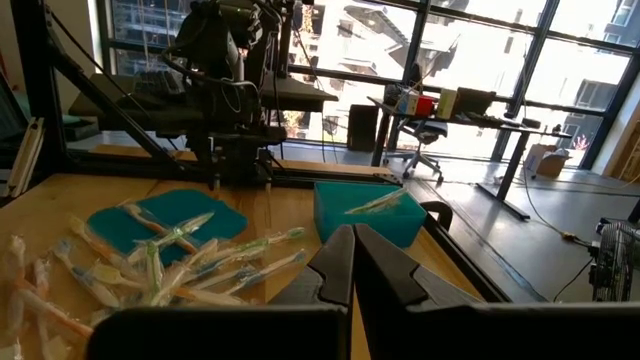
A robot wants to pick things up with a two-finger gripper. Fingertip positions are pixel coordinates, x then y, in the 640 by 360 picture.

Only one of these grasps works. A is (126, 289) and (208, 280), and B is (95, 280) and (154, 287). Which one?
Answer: A

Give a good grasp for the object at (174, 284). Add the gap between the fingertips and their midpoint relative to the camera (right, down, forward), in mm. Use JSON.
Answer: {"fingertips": [[140, 277], [201, 273]], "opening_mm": 69, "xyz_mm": [-189, 117, 394]}

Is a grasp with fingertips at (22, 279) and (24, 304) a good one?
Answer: No

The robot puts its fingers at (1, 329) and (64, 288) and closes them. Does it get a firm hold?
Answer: Yes

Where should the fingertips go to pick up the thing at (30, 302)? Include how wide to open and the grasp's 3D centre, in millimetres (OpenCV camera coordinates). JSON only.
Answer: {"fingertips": [[17, 319], [58, 298]], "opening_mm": 34, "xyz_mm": [-292, 131, 326]}

